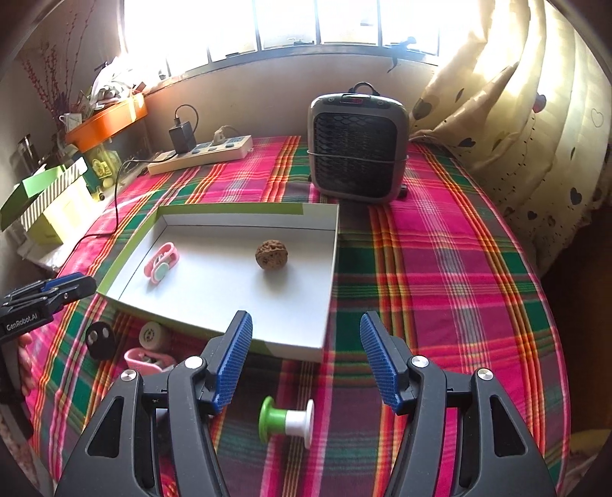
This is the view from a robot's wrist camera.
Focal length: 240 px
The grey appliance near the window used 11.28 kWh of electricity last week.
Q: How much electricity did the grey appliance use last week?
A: 11.28 kWh
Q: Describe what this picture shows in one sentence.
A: A gripper with blue-padded fingers reaches over a table with a bright plaid cloth, where a shallow white box and several small objects lie in front of a grey heater-like appliance by a window.
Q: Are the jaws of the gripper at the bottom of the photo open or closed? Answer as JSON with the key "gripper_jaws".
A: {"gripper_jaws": "open"}
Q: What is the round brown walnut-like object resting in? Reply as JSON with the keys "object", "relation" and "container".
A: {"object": "walnut-like object", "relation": "in", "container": "shallow white box"}
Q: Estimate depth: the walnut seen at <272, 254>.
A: 21.1 cm.
